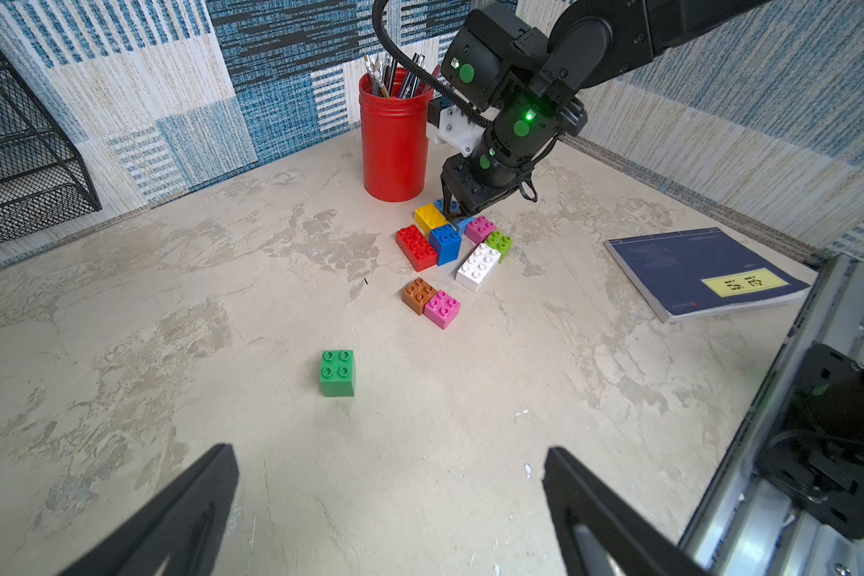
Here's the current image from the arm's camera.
- How much space is there between your fingertips and the blue brick located at column 445, row 238? Use centimeters.
= 34.7
